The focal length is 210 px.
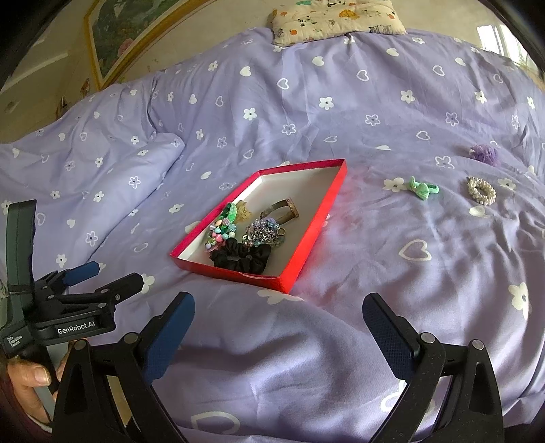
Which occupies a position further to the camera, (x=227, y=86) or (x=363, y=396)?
(x=227, y=86)

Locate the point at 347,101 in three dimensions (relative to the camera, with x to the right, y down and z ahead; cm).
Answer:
(20.3, -38.2, 49.4)

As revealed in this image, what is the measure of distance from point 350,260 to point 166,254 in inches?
12.07

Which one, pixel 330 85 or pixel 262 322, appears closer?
pixel 262 322

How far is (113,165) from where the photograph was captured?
1.972 ft

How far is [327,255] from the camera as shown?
22.7 cm

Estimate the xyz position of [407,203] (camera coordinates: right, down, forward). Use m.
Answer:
(0.185, -0.043, 0.254)

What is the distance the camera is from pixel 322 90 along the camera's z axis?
501 mm

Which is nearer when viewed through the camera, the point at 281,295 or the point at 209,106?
the point at 281,295

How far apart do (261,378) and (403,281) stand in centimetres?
14.6

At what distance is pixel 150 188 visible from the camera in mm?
647

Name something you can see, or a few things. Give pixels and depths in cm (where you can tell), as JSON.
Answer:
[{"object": "red shallow box", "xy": [307, 235], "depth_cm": 22.9}, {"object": "patterned pillow", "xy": [337, 20]}, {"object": "purple scrunchie", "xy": [483, 153]}, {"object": "black scrunchie", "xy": [241, 259]}, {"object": "green bow hair tie", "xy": [422, 187]}, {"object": "bronze watch", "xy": [282, 210]}]

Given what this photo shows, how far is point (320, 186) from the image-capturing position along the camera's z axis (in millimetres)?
364

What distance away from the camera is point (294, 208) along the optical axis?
30.6 centimetres

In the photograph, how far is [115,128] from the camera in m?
0.644

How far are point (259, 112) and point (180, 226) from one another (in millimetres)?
431

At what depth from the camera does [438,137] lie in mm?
362

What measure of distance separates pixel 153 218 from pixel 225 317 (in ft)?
1.458
